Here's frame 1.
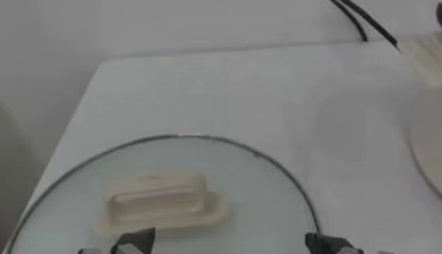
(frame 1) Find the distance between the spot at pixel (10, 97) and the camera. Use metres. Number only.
0.654

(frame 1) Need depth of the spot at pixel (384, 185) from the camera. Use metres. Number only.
0.382

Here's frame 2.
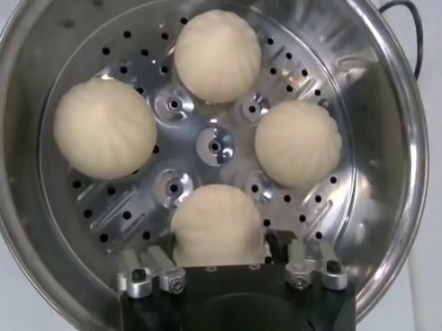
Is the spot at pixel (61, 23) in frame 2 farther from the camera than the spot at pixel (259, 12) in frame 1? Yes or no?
No

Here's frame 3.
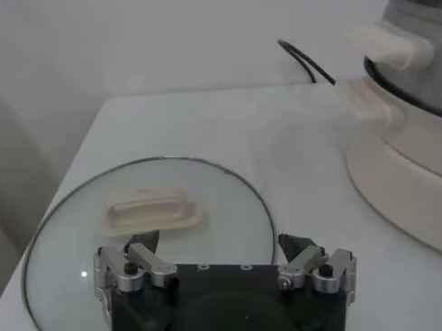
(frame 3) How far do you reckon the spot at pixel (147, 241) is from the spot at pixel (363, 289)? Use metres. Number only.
0.226

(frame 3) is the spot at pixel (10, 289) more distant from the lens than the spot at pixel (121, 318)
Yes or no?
Yes

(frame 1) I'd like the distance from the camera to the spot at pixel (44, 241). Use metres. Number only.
0.340

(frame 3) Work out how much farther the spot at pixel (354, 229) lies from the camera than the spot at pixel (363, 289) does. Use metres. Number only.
0.056

